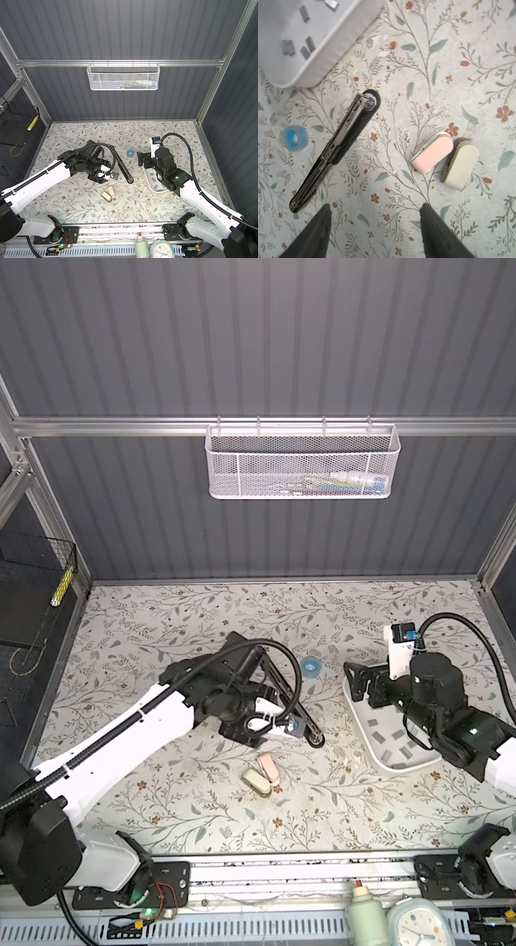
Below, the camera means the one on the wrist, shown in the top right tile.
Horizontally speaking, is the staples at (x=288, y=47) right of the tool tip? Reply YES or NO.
NO
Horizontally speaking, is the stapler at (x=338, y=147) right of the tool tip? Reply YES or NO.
NO
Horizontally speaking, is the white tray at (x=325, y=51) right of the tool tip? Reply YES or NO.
NO
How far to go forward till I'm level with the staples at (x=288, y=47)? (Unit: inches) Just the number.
11.2
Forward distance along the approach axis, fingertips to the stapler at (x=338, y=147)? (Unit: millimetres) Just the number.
153
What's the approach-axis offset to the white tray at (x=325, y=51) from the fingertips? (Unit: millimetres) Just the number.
186
